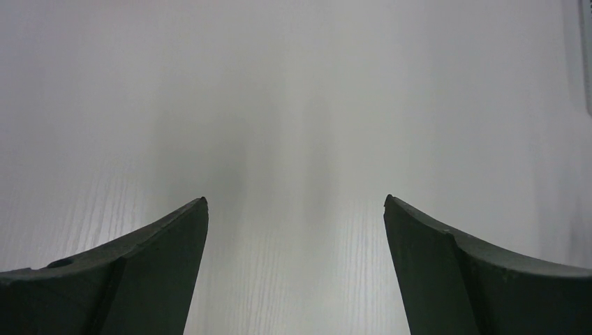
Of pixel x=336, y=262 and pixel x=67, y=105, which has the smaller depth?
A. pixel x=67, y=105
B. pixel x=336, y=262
A
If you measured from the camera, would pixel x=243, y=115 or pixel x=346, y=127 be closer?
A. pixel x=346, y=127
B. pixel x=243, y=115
B
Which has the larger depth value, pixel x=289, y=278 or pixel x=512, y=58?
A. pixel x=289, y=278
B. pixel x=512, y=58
B
